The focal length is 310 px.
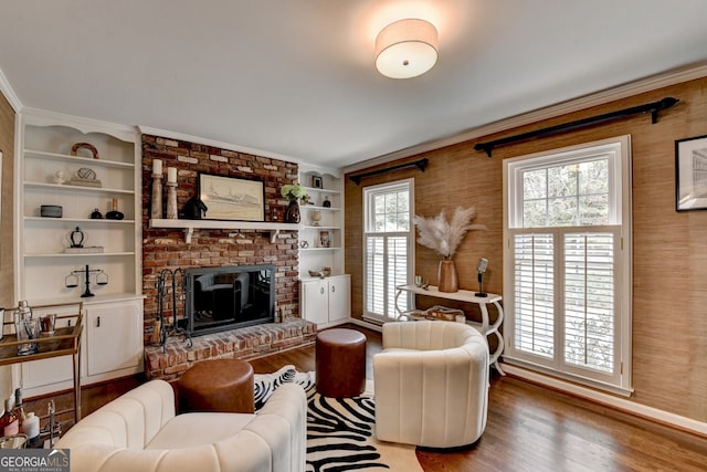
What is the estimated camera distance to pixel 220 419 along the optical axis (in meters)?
1.64

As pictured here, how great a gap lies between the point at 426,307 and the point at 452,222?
117 cm

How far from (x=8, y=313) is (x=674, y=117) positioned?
525 cm

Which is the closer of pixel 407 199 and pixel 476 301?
pixel 476 301

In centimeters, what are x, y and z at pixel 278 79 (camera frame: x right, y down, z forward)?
(-55, -115, 224)

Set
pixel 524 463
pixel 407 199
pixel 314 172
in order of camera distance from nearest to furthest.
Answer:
1. pixel 524 463
2. pixel 407 199
3. pixel 314 172

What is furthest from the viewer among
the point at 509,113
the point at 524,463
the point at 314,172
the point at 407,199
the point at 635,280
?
the point at 314,172

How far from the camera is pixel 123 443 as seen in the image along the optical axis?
49.6 inches

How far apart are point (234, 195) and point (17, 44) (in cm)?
221

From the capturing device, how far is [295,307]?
4461 mm

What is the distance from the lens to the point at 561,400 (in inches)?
103

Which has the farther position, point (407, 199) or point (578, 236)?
point (407, 199)

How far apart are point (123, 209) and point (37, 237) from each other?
731 millimetres

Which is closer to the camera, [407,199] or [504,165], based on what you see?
[504,165]

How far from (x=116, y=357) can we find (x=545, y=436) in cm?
379

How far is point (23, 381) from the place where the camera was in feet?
8.77

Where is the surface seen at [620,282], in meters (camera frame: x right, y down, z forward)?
(2.15, 0.37, 2.46)

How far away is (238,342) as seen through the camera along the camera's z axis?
3.43 m

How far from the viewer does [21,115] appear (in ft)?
8.89

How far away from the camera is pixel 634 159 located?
2.42 metres

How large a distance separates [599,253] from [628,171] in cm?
68

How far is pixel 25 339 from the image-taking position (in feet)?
6.09

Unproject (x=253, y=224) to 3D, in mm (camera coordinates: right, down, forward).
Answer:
(-1268, -140, 3881)
